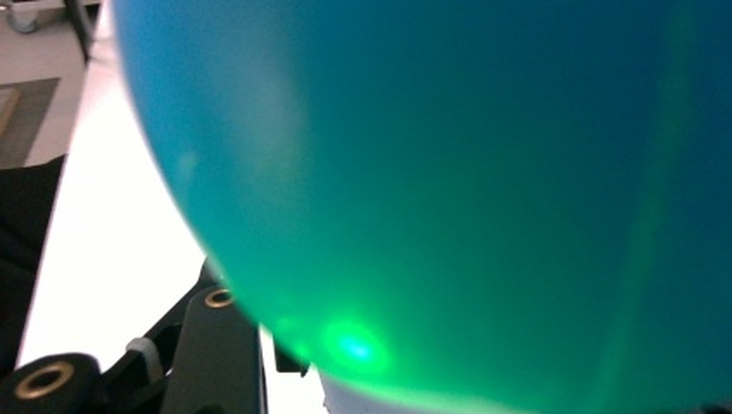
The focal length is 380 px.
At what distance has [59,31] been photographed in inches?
69.50

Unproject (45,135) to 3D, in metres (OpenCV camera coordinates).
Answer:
(-1.130, -0.250, 1.316)

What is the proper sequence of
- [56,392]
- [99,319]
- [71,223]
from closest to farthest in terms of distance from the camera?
[56,392] → [99,319] → [71,223]

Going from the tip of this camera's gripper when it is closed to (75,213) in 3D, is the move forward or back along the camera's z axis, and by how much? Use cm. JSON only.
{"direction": "forward", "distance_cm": 14.2}

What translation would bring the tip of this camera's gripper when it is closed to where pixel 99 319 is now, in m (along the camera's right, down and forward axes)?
(-0.158, 0.057, 0.096)

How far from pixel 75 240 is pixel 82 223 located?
0.045 feet

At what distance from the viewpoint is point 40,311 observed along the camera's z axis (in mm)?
212

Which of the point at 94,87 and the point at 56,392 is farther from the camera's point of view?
the point at 94,87

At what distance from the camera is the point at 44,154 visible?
1254 millimetres

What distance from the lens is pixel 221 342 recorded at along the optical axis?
0.066 metres

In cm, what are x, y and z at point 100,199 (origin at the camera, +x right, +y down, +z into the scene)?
(-18.6, -0.5, 26.1)

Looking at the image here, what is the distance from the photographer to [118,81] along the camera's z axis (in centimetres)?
34.5

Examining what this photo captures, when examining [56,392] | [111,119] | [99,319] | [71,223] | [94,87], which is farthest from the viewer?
[94,87]

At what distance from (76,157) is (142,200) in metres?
0.080

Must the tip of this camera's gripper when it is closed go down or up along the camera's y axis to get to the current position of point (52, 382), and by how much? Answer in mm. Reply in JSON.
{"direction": "down", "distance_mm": 20}

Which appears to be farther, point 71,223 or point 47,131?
point 47,131

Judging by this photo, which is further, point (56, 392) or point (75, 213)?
point (75, 213)

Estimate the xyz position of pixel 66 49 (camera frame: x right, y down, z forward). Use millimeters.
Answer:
(-1342, -706, 1671)

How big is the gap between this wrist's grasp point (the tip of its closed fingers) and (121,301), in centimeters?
18.8

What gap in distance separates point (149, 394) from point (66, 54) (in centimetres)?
215.7

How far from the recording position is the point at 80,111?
319 millimetres

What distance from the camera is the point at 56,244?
239 mm

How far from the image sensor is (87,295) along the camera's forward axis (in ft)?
0.714

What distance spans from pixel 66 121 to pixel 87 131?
1.385m

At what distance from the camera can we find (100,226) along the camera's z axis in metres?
0.247

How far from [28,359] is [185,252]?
91 mm
